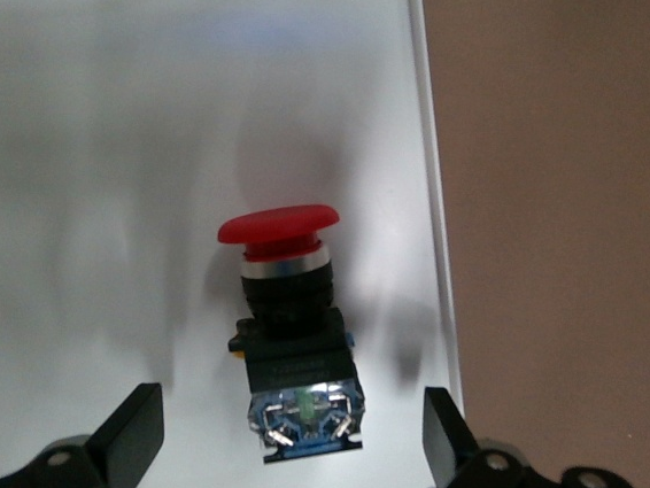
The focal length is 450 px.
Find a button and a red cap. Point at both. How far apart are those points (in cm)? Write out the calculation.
Button: at (289, 326), depth ≈ 14.3 cm
Red cap: at (279, 226), depth ≈ 14.0 cm
Gap in the image plane ≈ 3.2 cm
Depth gap = 14.3 - 14.0 = 0.3 cm
Total distance = √(gap in the image plane² + depth gap²) = √(3.2² + 0.3²) = 3.2 cm
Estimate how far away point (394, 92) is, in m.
0.165
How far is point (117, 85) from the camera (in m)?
0.160
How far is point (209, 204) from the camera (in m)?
0.167
